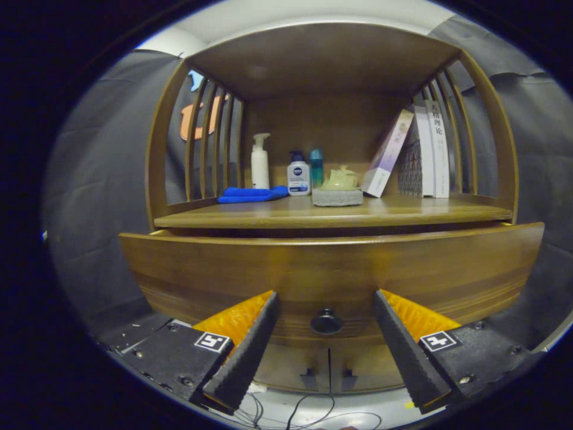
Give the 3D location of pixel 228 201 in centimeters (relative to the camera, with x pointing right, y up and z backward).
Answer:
(-13.5, 3.5, -43.2)

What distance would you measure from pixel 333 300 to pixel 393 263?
6.4 cm

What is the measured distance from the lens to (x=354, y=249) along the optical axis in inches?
5.45

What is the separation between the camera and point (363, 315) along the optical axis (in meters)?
0.14

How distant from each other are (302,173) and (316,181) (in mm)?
44

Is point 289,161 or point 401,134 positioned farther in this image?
point 289,161

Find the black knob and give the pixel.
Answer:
[326, 321]

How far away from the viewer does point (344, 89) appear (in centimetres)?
43.3

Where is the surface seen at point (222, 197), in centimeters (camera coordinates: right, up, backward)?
(-15.4, 4.5, -43.8)

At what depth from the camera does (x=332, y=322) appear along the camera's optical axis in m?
0.13

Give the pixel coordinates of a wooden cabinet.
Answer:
(329, 179)

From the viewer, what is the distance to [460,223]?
153 mm

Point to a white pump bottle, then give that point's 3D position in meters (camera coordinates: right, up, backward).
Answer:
(260, 161), at (-0.073, 0.160, -0.489)

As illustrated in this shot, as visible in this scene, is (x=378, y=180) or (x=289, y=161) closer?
(x=378, y=180)

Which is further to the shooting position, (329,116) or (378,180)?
(329,116)

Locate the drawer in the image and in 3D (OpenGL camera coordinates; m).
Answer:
(329, 269), at (0.033, -0.050, -0.145)

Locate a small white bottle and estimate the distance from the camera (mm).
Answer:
[298, 175], 510 mm

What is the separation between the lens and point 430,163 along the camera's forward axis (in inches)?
12.05

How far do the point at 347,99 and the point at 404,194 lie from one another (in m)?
0.37

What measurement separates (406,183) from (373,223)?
0.34 meters

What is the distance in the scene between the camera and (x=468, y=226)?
151 millimetres

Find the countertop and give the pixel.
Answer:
(419, 210)

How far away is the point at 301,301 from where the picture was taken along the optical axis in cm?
15.5
